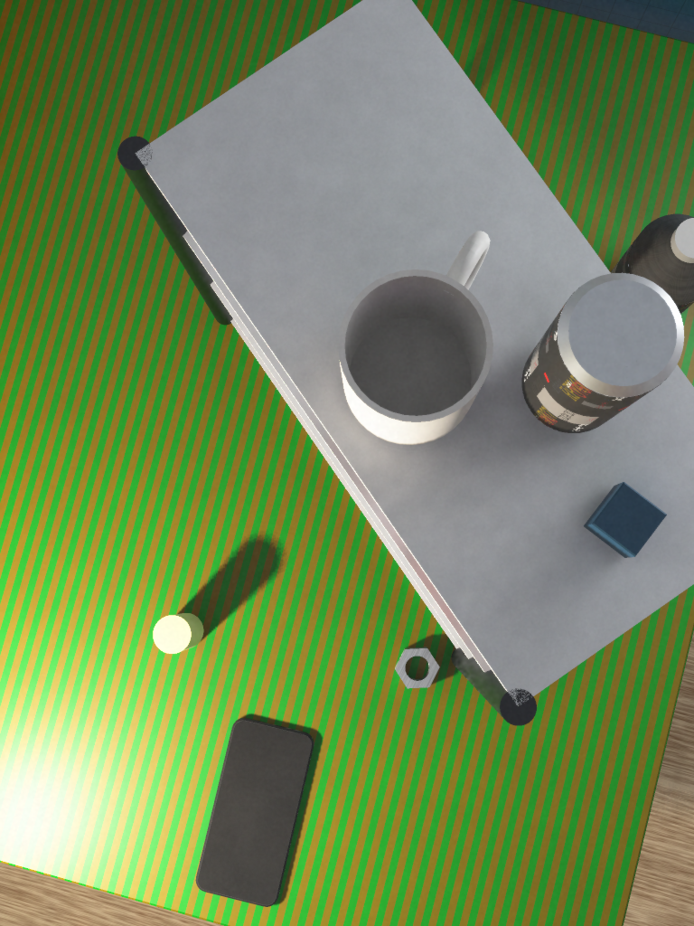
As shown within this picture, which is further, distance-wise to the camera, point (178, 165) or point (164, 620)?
point (164, 620)

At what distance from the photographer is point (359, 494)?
90.1cm

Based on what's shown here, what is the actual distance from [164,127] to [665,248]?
45.4 centimetres

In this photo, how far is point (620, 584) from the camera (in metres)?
0.63

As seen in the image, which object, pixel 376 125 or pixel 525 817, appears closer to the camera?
pixel 376 125

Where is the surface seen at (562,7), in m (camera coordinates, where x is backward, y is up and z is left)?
(-1.108, 0.413, -0.196)

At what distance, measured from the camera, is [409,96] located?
659mm

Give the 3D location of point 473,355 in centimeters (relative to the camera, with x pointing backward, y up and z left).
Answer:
(-61.3, 5.4, -6.4)

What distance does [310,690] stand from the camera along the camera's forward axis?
40.38 inches

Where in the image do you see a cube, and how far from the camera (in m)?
[624, 520], 0.608 m

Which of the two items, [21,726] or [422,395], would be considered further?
[21,726]

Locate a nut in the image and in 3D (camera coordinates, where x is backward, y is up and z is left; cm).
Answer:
(426,677), at (-100.8, -17.7, -6.6)

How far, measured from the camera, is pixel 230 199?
0.66 metres

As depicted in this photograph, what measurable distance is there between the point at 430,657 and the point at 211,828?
0.752 ft

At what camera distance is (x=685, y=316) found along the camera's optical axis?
3.441 feet

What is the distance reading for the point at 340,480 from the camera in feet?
3.42

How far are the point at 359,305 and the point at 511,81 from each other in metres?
0.59

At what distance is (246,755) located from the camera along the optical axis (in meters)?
1.01

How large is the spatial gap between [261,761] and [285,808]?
0.141 feet
